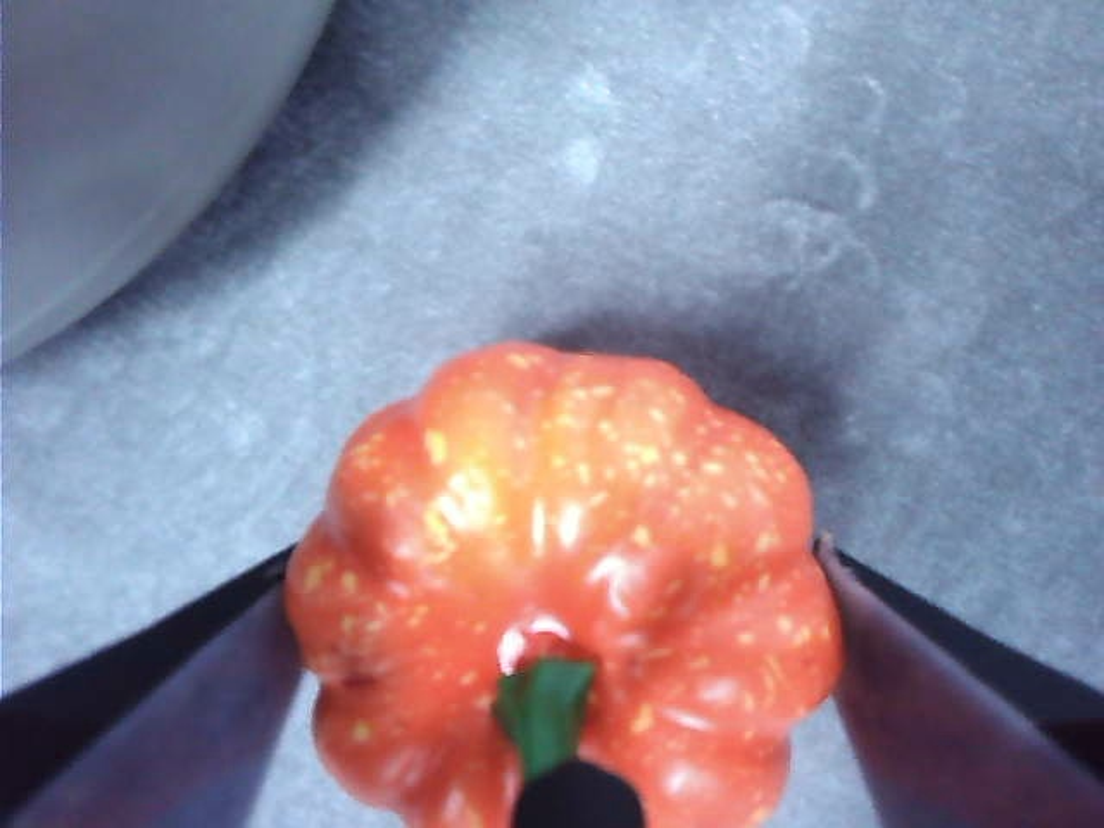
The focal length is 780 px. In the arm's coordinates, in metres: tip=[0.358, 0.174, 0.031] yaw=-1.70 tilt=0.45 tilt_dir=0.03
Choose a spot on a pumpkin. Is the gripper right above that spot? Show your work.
Pumpkin: at (561, 577)
Spot straight below the gripper: (565, 561)
Offset right in the image ≈ 0.002 m
Offset up in the image ≈ 0.002 m
Image right, in the arm's axes = (cos(yaw), sin(yaw)) = (cos(-1.70), sin(-1.70)) = (-0.129, -0.992)
Image up, in the arm's axes = (-sin(yaw), cos(yaw)) = (0.992, -0.129)
Move = offset right * image right + offset up * image up = 0.002 * (-0.129, -0.992) + 0.002 * (0.992, -0.129) = (0.002, -0.002) m
New position = tip + move = (0.358, 0.174) + (0.002, -0.002) = (0.360, 0.172) m
Length of the move = sqrt(0.002^2 + (-0.002)^2) = 0.003 m
Lined up (within 0.02 m)? 0.003 < 0.02, so yes
